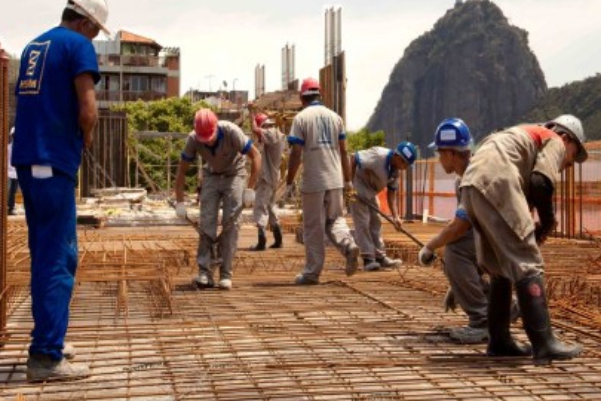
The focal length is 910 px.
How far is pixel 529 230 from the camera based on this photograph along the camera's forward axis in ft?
13.4

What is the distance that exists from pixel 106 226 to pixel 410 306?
31.7ft

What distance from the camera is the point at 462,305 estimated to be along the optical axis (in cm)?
487

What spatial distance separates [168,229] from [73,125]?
10.6 m

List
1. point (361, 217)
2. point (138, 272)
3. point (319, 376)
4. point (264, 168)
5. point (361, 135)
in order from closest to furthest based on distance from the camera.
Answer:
point (319, 376) → point (138, 272) → point (361, 217) → point (264, 168) → point (361, 135)

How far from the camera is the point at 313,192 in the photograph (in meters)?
7.25

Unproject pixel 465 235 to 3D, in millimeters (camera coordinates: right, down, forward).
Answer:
(887, 188, 4860)

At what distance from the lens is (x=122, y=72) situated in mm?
69265

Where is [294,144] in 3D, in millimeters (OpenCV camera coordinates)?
(-47, -447, 7291)

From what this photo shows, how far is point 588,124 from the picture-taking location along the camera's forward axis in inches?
2597

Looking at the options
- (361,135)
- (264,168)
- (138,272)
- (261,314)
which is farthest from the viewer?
(361,135)

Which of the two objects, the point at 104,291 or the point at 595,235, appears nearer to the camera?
the point at 104,291

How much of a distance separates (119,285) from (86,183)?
18.9 m

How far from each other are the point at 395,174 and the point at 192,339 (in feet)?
13.3

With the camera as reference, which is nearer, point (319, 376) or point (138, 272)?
point (319, 376)

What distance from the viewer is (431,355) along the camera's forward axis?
167 inches

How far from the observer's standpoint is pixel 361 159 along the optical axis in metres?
8.44

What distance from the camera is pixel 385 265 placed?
8569 millimetres

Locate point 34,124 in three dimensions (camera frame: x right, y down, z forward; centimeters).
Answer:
(-112, -32, 388)

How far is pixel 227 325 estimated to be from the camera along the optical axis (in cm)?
513

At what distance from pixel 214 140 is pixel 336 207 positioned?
1106 mm

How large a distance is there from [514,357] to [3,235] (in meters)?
2.54

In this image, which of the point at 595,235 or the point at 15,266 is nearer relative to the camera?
the point at 15,266
